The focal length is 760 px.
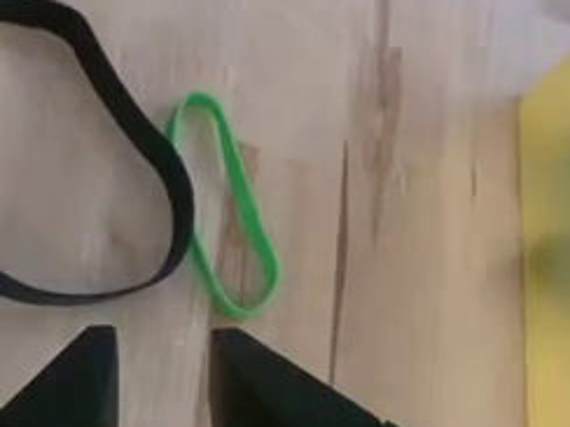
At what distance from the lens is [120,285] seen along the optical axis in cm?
22.9

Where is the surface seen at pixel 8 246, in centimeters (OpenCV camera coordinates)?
(-8.2, 1.0, 21.6)

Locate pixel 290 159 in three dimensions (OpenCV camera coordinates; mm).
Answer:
(1, -19, 277)

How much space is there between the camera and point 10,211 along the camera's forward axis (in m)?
0.220

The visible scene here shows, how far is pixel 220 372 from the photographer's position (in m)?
0.100

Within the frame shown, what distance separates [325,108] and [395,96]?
0.109 ft

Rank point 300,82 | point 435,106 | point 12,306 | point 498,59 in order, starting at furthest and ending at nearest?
1. point 498,59
2. point 435,106
3. point 300,82
4. point 12,306

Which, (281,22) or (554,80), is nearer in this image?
(281,22)

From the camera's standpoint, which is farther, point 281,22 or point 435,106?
point 435,106

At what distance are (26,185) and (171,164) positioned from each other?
0.158ft

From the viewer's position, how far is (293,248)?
26.4 centimetres

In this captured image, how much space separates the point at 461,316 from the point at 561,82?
100 millimetres

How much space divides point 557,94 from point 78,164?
0.614ft

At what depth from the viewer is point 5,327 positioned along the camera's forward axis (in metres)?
0.207

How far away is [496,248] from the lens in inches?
12.08

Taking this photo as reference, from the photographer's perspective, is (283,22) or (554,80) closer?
(283,22)

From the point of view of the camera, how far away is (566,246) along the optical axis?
0.954 feet

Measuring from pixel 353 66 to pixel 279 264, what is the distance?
9.2cm

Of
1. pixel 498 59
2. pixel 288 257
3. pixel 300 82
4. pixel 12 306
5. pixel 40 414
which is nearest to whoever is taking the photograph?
pixel 40 414

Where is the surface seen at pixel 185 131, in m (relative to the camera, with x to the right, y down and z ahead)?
(-0.034, -0.028, 0.260)

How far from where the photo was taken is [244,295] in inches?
9.79

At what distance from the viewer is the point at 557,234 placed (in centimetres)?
29.6

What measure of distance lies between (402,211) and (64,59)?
0.435 ft
